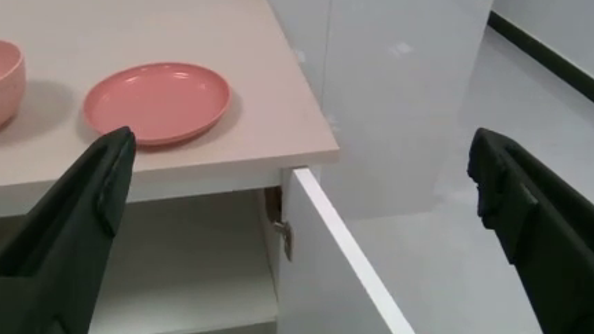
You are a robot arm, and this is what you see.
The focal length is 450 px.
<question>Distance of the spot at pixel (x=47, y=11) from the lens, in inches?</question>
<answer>Its depth is about 29.5 inches.</answer>
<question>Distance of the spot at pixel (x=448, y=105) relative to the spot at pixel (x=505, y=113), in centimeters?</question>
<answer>It comes to 64.2 centimeters.</answer>
